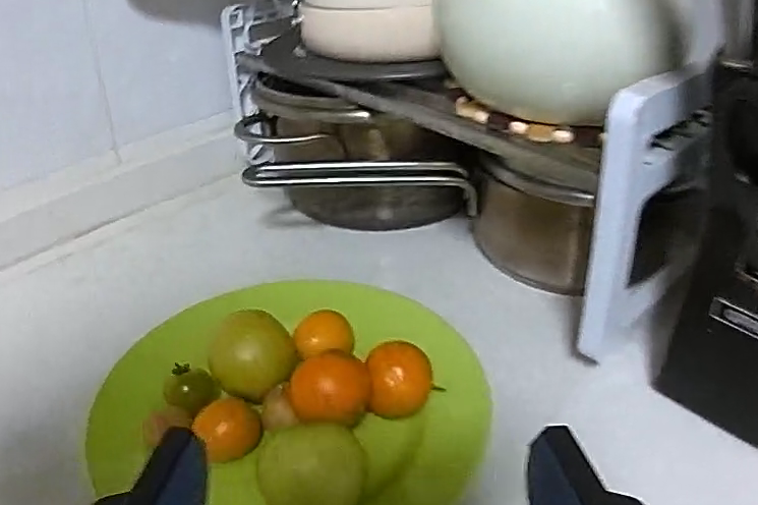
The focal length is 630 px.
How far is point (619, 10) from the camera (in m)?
0.272
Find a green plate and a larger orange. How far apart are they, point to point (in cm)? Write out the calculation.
Green plate: pixel (422, 459), depth: about 29.6 cm
Larger orange: pixel (333, 382), depth: about 29.2 cm
Offset across the image: about 5.9 cm
Depth offset = 29.6 - 29.2 = 0.4 cm
Total distance = sqrt(offset across the image^2 + depth offset^2) = sqrt(5.9^2 + 0.4^2) = 5.9 cm
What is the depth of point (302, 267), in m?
0.469
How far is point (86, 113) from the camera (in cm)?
50.7
